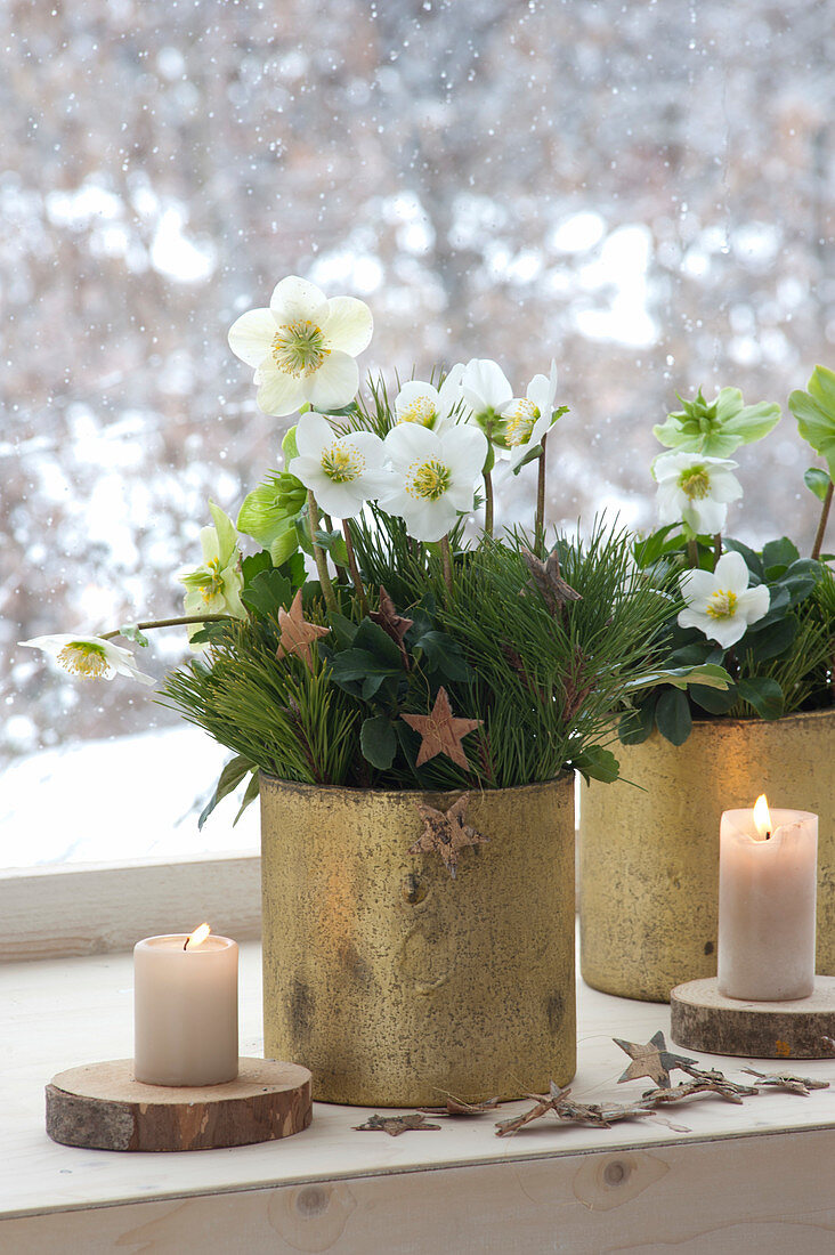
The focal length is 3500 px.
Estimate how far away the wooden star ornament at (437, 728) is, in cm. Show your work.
Edges: (441, 686), (468, 770)
True span ≈ 4.8 cm
Span in pixels = √((468 − 441)² + (770 − 686)²) = 88 px
Depth = focal length × true span / span in pixels = 3500 × 4.8 / 88 = 190.9 cm
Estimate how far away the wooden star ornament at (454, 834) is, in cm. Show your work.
Edges: (455, 802), (455, 877)
True span ≈ 4.1 cm
Span in pixels = 877 − 802 = 75 px
Depth = focal length × true span / span in pixels = 3500 × 4.1 / 75 = 191.3 cm
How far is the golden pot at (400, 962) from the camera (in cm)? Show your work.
Edges: (414, 791), (414, 1108)
True span ≈ 17.3 cm
Span in pixels = 1108 − 791 = 317 px
Depth = focal length × true span / span in pixels = 3500 × 17.3 / 317 = 191.0 cm
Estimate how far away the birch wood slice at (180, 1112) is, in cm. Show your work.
Edges: (46, 1109), (312, 1102)
True span ≈ 14.2 cm
Span in pixels = √((312 − 46)² + (1109 − 1102)²) = 266 px
Depth = focal length × true span / span in pixels = 3500 × 14.2 / 266 = 186.8 cm
